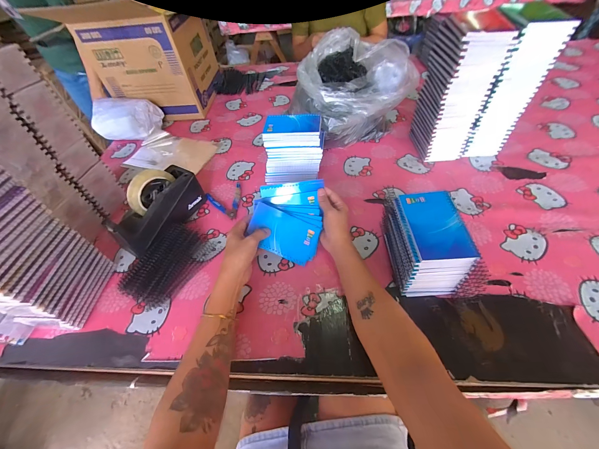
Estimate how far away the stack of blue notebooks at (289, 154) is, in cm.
63.1
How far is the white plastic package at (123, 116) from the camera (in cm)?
81.5
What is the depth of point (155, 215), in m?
0.510
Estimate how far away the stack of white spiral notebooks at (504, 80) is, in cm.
58.0
